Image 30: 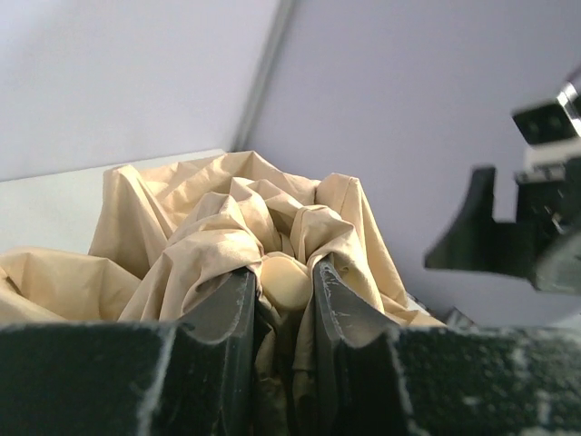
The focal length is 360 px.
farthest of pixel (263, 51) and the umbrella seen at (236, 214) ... pixel (263, 51)
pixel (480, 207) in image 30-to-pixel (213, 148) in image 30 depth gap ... 70.9 centimetres
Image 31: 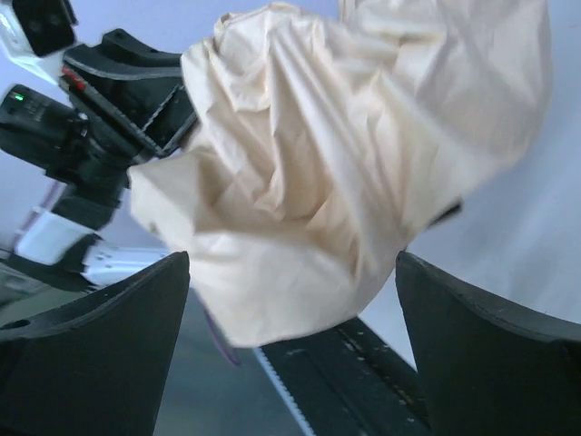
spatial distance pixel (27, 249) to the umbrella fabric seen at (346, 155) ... 49.6 centimetres
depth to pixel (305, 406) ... 49.0 centimetres
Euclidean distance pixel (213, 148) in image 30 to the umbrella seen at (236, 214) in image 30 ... 92.3 centimetres
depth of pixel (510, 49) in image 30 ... 64.1 centimetres
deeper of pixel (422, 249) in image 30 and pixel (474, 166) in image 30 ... pixel (422, 249) in image 30
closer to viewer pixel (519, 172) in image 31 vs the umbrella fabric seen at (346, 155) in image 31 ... the umbrella fabric seen at (346, 155) in image 31
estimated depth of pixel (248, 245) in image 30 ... 12.6 centimetres
